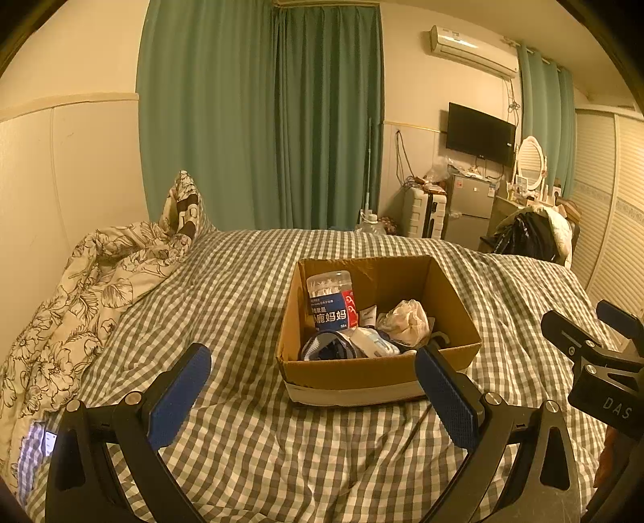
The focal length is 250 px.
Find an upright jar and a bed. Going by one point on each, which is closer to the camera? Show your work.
Upright jar: at (332, 299), depth ~ 30.9 cm
Bed: at (242, 402), depth ~ 26.6 cm
Depths: 26.6 < 30.9
Answer: bed
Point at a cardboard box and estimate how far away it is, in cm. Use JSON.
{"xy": [362, 374], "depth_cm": 21.4}
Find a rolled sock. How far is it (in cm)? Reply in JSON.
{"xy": [328, 346], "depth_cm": 23.5}
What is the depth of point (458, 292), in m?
0.424
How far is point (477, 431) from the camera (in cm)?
5.2
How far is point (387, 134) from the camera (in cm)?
174.0
